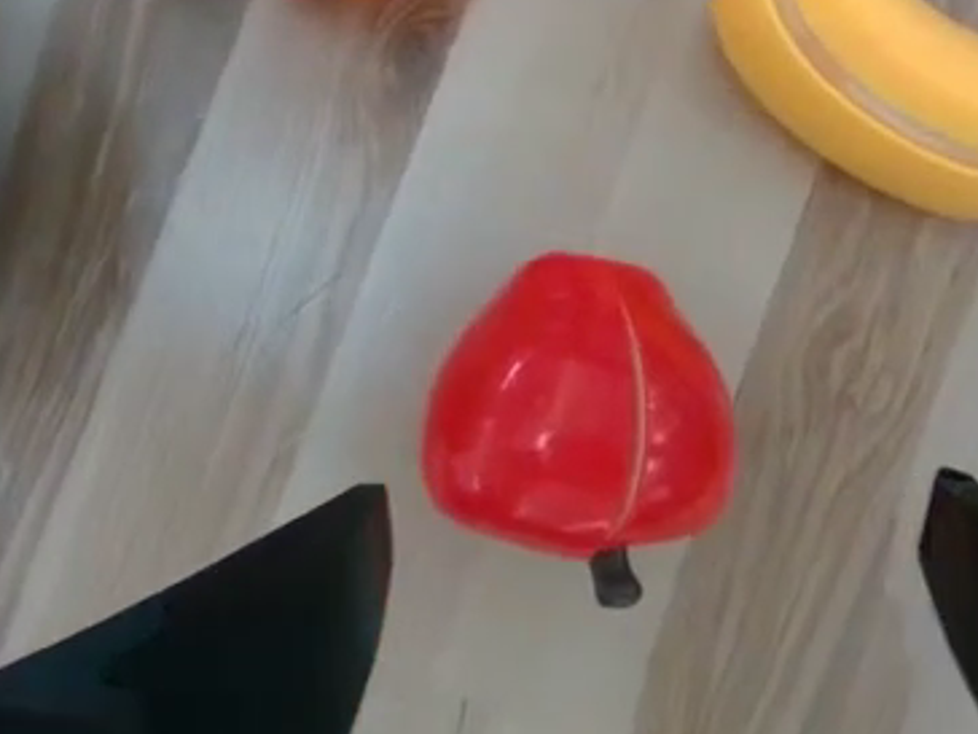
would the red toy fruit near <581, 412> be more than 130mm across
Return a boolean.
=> false
